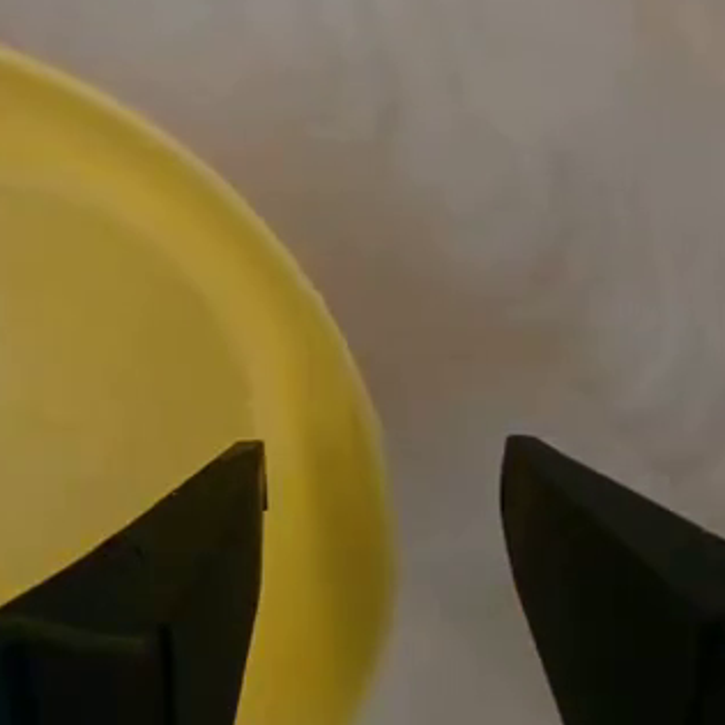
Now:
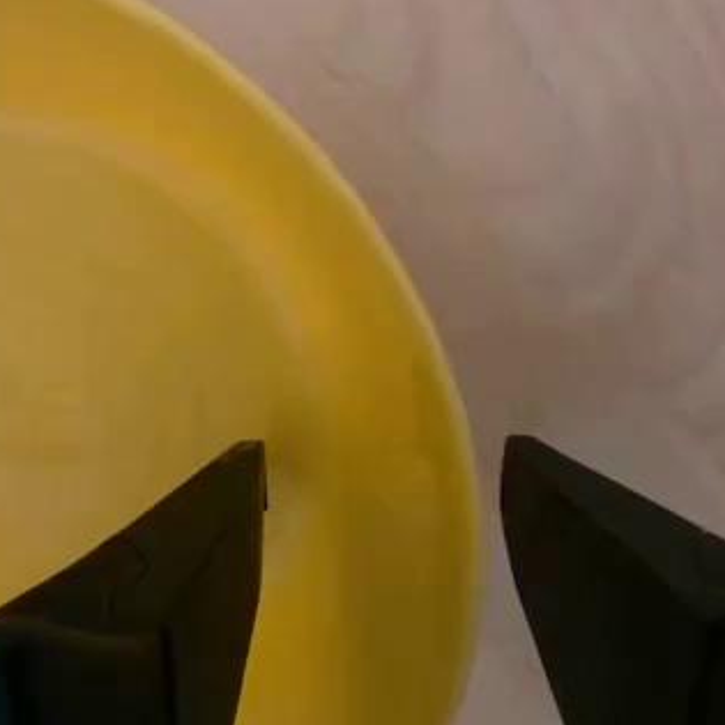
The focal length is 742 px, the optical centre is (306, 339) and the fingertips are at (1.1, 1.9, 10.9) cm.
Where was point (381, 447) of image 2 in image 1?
[335, 452]
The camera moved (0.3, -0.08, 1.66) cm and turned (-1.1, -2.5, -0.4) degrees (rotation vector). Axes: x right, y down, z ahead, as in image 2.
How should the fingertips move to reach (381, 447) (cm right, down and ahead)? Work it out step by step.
Same point in image 1: (335, 452)
Lens distortion: too large to triangulate
Depth by eye ≈ 10.7 cm
Right of the camera = (x − centre x) × depth / focal length = (381 − 306) × 10.7 / 742 = 1.1 cm
Down from the camera = (y − centre y) × depth / focal length = (447 − 339) × 10.7 / 742 = 1.6 cm
Offset = (right, down, depth) − fingertips = (1.1, 1.6, 10.7) − (1.1, 1.9, 10.9) = (0.0, -0.3, -0.2) cm
Between the fingers? yes
